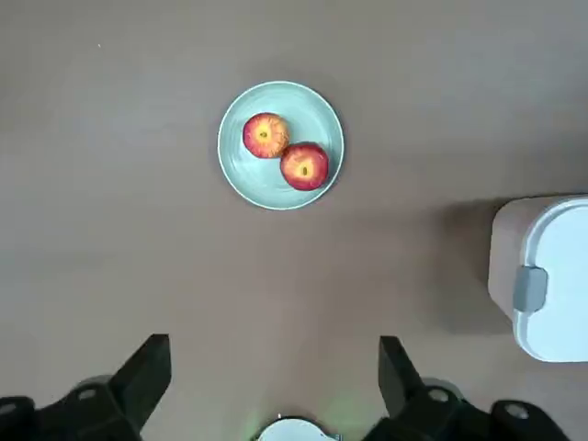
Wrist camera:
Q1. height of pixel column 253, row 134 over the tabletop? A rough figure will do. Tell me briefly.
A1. It's 0.07 m up.

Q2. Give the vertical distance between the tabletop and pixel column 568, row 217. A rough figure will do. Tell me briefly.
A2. Its height is 0.15 m.

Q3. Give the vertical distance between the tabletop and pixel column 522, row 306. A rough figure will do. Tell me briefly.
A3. It's 0.15 m up.

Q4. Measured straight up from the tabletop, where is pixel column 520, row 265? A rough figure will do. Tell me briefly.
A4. It's 0.14 m up.

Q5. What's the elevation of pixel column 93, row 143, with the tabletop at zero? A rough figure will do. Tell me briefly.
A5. It's 0.00 m up.

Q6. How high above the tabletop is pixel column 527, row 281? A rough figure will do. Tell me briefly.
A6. Its height is 0.15 m.

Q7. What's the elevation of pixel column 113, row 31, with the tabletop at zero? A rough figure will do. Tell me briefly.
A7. It's 0.00 m up.

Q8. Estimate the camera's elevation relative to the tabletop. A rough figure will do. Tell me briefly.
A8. The camera is at 0.60 m.

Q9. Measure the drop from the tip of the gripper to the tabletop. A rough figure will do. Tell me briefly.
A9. The drop is 0.46 m.

